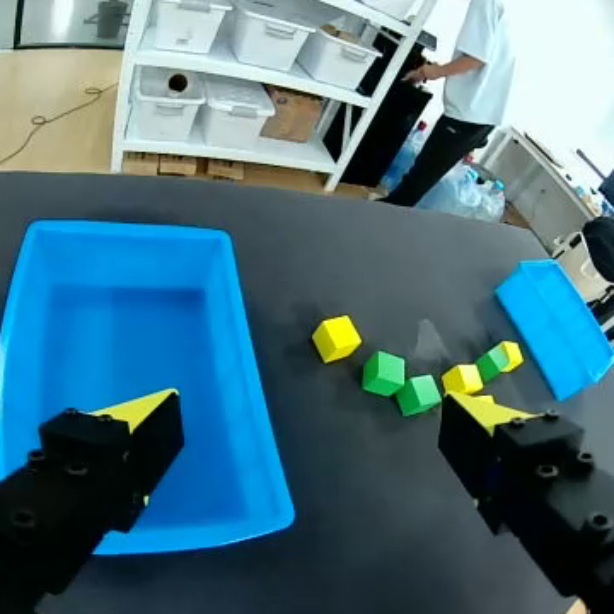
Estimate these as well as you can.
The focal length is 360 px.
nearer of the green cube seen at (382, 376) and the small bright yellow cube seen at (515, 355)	the green cube
